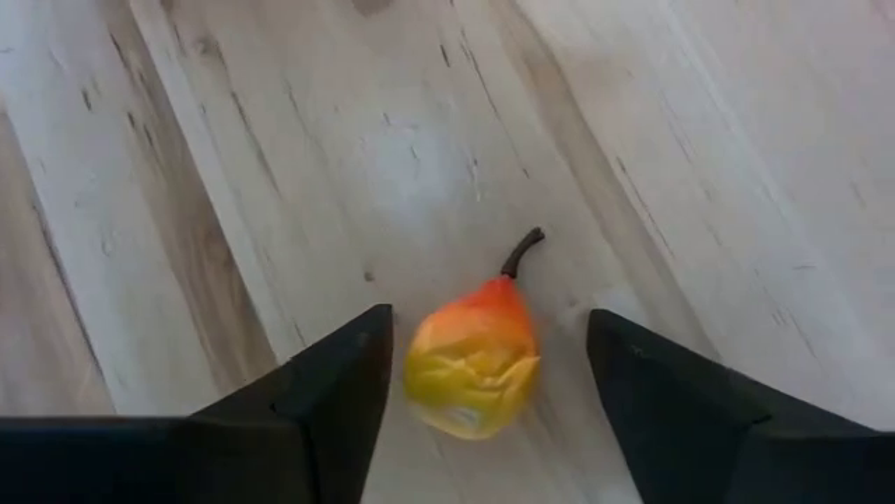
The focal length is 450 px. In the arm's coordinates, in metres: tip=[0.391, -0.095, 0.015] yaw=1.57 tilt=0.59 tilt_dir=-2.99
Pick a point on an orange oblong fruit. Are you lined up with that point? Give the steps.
Orange oblong fruit: pixel (470, 364)
Spot straight below the gripper: (492, 335)
Error right in the picture ~ -0.004 m
Error up in the picture ~ -0.007 m
Picture right, in the arm's axes = (cos(yaw), sin(yaw)) = (cos(1.57), sin(1.57)) = (0.001, 1.000)
Picture up, in the arm's axes = (-sin(yaw), cos(yaw)) = (-1.000, 0.001)
Move = error right * picture right + error up * picture up = -0.004 * (0.001, 1.000) + (-0.007) * (-1.000, 0.001) = (0.007, -0.004) m
Target = tip + move = (0.391, -0.095) + (0.007, -0.004) = (0.398, -0.099) m
Distance to move = sqrt(0.007**2 + (-0.004)**2) = 0.008 m
Lined up (within 0.02 m)? 0.008 < 0.02, so yes
